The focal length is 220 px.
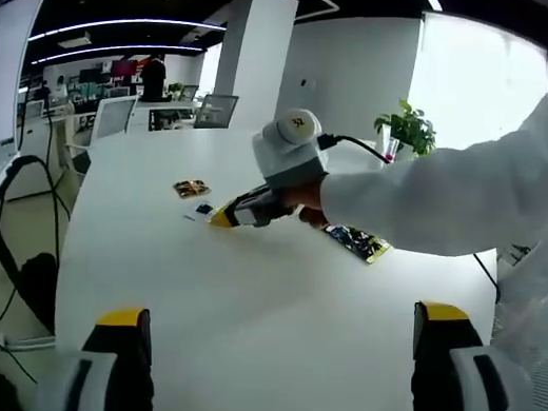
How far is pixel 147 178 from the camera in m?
0.42

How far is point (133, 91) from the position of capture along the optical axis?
3.08 meters

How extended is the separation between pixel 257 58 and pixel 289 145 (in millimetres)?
2921

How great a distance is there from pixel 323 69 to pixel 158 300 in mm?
3607

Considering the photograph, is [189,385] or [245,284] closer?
[189,385]

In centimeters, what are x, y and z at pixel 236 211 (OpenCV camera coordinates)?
(-4.8, 0.7, 28.1)

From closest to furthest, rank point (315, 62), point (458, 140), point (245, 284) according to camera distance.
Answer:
point (245, 284)
point (458, 140)
point (315, 62)

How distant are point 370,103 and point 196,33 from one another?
5.21m

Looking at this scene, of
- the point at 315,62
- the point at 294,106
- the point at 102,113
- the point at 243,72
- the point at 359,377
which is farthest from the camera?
the point at 294,106

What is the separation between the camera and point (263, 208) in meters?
0.25

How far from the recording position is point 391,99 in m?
2.26

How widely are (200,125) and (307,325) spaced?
2.30 meters

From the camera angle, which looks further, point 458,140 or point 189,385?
point 458,140

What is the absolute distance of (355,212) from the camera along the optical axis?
0.20m

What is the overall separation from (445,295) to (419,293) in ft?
0.18

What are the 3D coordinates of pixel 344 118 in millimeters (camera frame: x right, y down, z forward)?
(968, -1217, 2838)

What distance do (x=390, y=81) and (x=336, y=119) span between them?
3.204ft

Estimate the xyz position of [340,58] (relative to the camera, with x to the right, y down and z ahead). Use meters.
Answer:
(0.955, -2.157, 2.640)

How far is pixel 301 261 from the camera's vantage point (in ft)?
0.94

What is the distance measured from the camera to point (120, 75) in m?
3.02

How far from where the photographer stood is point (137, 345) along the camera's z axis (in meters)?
0.06

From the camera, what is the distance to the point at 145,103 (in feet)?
6.87
